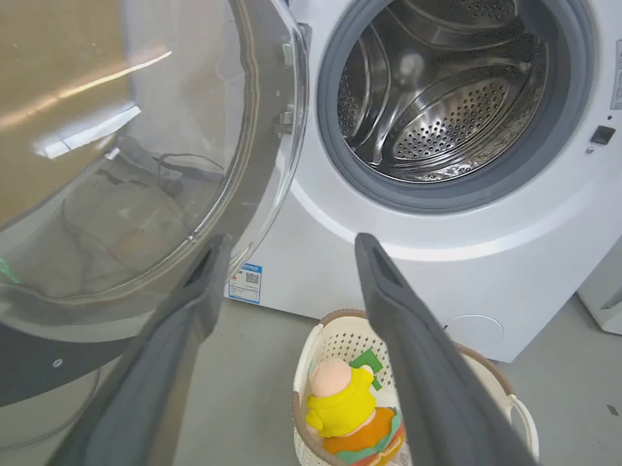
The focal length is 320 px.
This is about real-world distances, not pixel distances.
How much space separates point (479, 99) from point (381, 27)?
0.26 metres

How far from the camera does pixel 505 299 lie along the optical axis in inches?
21.78

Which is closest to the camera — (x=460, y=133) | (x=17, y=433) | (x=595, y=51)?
(x=595, y=51)

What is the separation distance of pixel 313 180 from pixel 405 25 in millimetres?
411

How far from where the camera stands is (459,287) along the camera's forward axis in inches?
21.88

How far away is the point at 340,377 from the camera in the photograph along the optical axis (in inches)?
18.65

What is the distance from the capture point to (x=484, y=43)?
0.61 metres

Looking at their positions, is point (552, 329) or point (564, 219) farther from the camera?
point (552, 329)

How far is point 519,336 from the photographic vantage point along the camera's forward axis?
59.9 centimetres

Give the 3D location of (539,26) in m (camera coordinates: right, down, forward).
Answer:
(0.276, -0.251, 0.370)

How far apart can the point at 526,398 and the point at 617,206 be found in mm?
401

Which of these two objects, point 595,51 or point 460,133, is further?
point 460,133

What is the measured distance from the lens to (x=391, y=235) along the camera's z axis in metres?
0.54

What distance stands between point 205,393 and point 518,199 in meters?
0.59

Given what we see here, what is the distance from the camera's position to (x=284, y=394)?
1.846ft

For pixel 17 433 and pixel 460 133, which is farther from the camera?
pixel 460 133

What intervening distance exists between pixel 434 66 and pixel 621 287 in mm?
682

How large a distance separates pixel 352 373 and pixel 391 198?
0.910ft

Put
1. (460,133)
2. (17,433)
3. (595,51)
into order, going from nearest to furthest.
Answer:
(595,51), (17,433), (460,133)

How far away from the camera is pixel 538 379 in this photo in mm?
658

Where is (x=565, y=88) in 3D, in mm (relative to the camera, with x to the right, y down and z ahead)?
(314, -179, 384)

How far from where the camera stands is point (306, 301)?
63.8 cm

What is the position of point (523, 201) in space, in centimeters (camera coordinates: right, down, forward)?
(31.3, -4.6, 47.1)
